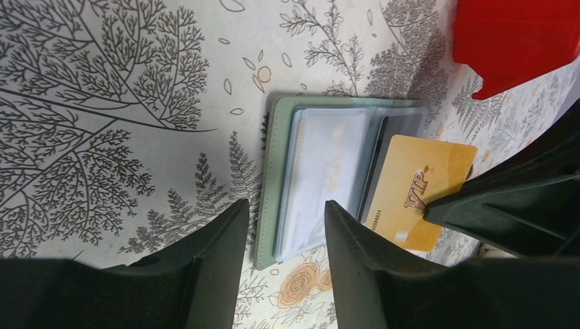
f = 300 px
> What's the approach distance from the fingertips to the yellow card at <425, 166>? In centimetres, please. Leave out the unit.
3.8
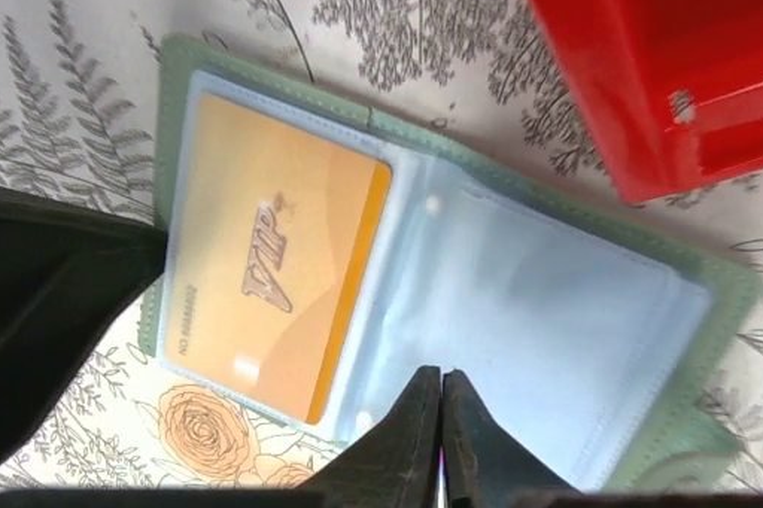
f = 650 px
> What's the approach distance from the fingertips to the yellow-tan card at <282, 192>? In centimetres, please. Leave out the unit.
4.7
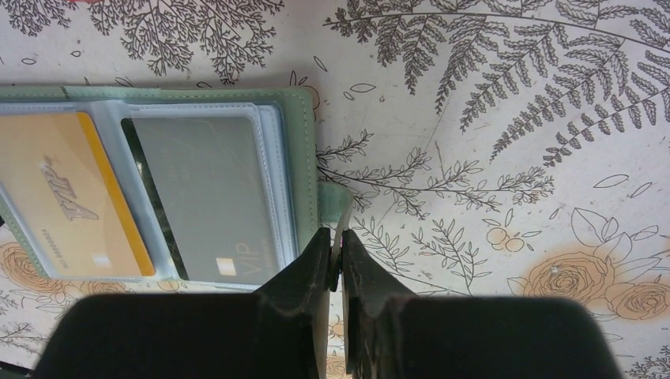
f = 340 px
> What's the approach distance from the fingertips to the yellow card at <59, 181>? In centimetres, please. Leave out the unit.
1.6
